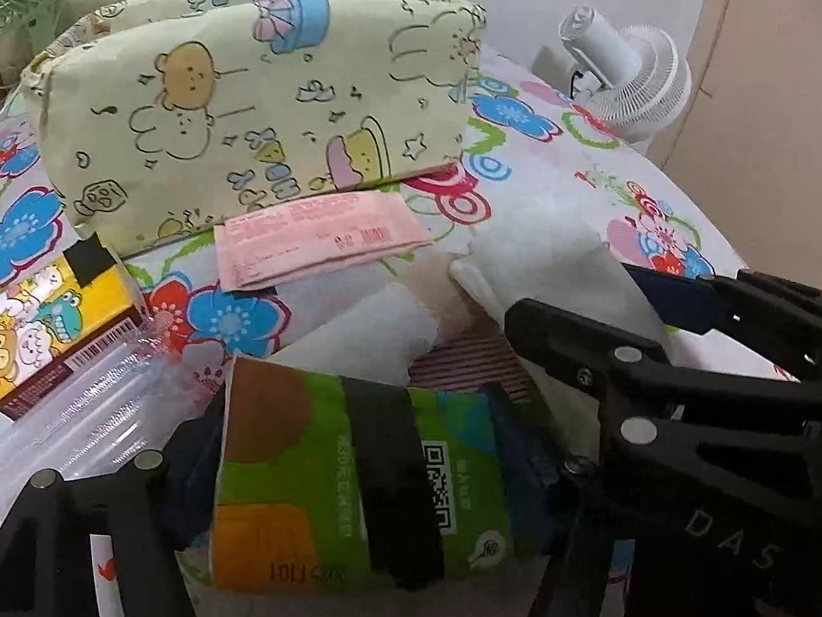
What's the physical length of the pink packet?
Around 9.1 cm
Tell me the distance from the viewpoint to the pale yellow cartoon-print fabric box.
Around 11.9 cm
